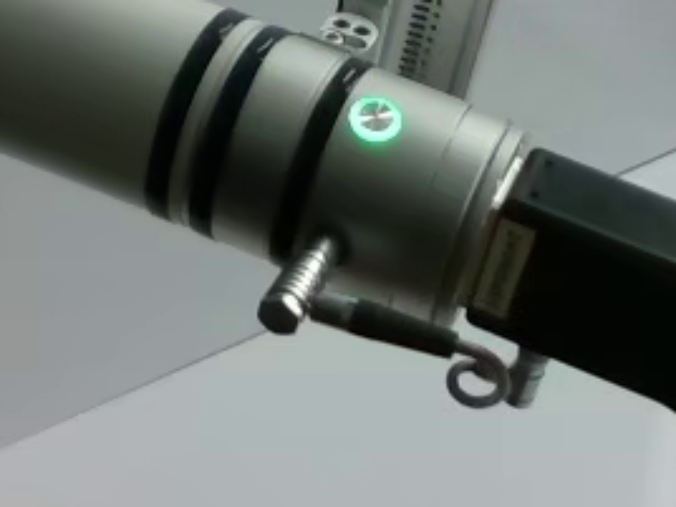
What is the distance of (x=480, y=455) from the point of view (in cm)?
86.0

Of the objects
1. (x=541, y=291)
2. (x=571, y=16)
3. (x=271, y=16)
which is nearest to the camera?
(x=541, y=291)

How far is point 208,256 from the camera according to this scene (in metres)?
0.898

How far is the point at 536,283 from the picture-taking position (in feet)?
1.062

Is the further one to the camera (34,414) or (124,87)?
(34,414)

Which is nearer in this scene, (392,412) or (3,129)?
(3,129)

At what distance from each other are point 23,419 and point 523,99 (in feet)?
1.253

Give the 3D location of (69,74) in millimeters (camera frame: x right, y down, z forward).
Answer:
(-61, -41, 349)

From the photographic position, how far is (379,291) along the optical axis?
334 mm

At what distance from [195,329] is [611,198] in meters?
0.616

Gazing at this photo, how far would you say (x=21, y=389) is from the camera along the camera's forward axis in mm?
859

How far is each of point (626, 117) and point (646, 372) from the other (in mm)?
779

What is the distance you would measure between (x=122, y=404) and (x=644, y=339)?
62.1 cm

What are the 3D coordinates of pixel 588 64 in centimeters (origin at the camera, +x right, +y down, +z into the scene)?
(16.9, -12.8, 102.6)

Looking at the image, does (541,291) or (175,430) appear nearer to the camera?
(541,291)

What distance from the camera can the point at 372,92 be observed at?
0.336 metres

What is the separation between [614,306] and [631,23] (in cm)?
74.8

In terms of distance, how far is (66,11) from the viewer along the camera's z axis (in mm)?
354

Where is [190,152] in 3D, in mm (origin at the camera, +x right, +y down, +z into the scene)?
(-33, -22, 340)

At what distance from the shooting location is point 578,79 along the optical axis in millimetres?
1029

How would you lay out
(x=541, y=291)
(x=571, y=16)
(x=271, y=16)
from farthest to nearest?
(x=571, y=16) > (x=271, y=16) > (x=541, y=291)

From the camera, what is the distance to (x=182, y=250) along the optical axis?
0.886 metres

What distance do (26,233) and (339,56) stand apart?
49.5 centimetres
